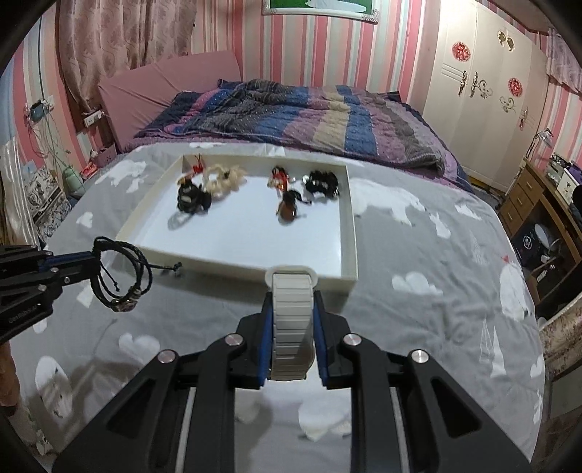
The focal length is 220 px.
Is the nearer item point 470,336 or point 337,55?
point 470,336

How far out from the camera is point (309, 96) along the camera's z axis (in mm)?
1499

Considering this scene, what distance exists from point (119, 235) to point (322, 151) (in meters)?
0.970

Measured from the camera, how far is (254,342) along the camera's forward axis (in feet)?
0.246

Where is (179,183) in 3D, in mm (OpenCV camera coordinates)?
(-216, -108, 386)

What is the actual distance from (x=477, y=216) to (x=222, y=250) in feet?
1.706

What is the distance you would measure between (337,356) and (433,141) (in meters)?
1.625

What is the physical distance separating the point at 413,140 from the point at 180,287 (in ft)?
4.682

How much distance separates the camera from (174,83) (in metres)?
1.413

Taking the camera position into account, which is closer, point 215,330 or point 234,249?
point 215,330

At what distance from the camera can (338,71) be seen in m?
2.114

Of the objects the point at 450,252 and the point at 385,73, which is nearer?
the point at 450,252

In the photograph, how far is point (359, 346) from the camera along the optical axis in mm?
70

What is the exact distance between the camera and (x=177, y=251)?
0.938ft

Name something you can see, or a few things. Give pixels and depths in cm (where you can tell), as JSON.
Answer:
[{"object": "white-banded watch", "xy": [291, 328], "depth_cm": 10.1}, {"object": "wardrobe", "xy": [484, 87]}, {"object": "bracelet", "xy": [124, 280]}]

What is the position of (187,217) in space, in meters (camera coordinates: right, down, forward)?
(-0.166, -0.035, 0.329)

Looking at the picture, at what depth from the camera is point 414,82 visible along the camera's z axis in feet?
6.231

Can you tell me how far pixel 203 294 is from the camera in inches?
9.71
